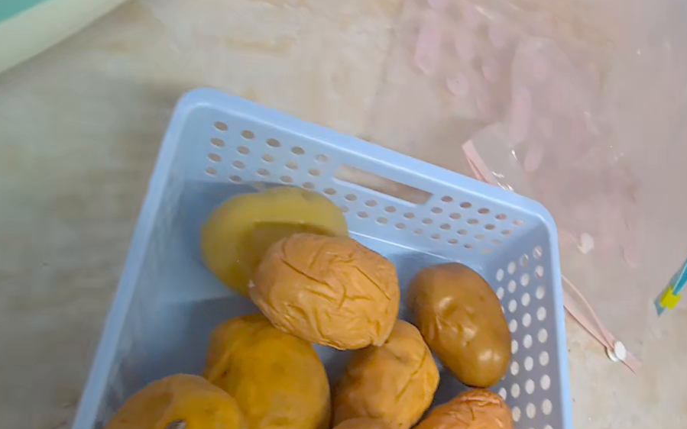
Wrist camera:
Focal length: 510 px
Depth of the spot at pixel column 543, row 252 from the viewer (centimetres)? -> 34.6 cm.
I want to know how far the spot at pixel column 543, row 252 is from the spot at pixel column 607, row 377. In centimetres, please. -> 15.3 cm.
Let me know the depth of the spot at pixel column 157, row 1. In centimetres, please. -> 41.8 cm.
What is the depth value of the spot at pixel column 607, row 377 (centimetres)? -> 40.9 cm.
